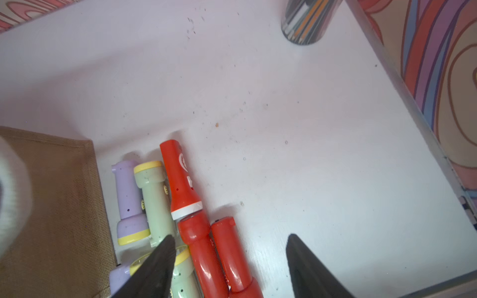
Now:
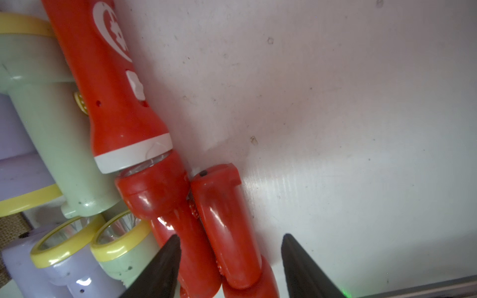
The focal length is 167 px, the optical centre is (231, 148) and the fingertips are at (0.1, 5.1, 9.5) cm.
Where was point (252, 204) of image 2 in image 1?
[245, 242]
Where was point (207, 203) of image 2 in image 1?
[219, 236]
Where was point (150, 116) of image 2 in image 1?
[194, 193]
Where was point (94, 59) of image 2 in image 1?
[177, 173]
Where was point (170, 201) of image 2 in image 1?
[201, 234]
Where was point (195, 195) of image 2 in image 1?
[213, 232]
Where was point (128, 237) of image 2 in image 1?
[178, 256]
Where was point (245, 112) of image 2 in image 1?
[236, 190]
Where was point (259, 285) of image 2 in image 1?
[248, 290]
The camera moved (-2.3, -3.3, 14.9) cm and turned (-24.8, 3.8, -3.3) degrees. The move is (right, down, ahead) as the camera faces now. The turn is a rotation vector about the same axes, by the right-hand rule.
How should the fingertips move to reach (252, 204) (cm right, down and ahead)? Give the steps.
In image 1: (245, 242)
Lens distortion: small, but non-square pixels can throw off triangulation
Depth ~ 15.5 cm
Right of the camera ~ 2.0 cm
Down from the camera ~ 4.8 cm
From the fingertips = (right, down, depth) - fingertips = (2.0, 4.8, 15.5) - (0.1, 5.1, 9.5) = (1.9, -0.3, 6.0) cm
Between the fingers? no
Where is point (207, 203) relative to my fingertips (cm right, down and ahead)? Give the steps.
In image 1: (219, 236)
Lens distortion: small, but non-square pixels can throw off triangulation
Depth ~ 11.9 cm
Right of the camera ~ -1.7 cm
Down from the camera ~ 3.6 cm
From the fingertips = (right, down, depth) - fingertips = (-1.7, 3.6, 11.9) - (0.1, 5.1, 9.5) = (-1.8, -1.5, 2.4) cm
Between the fingers? no
